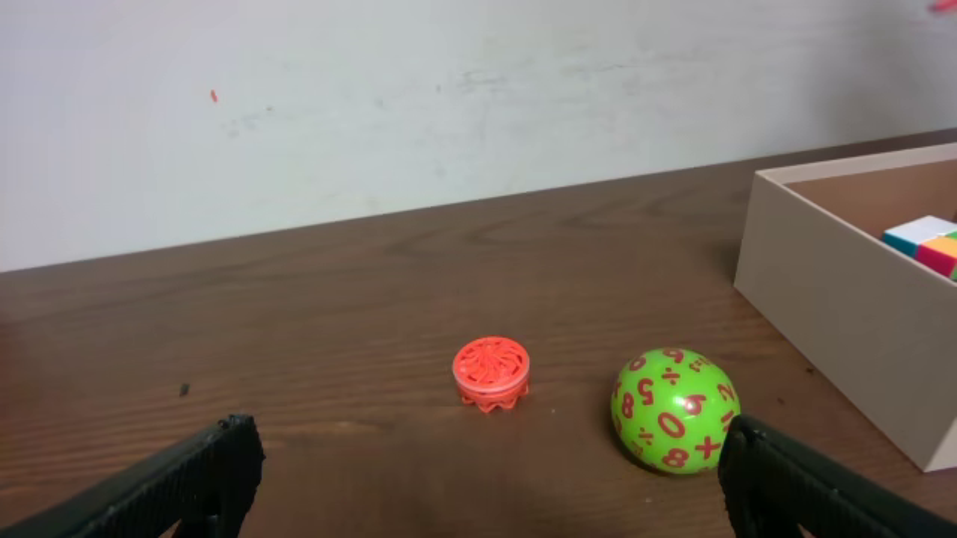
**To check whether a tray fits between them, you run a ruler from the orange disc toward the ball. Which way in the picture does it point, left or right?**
Right.

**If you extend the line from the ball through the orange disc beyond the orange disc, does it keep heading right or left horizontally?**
Left.

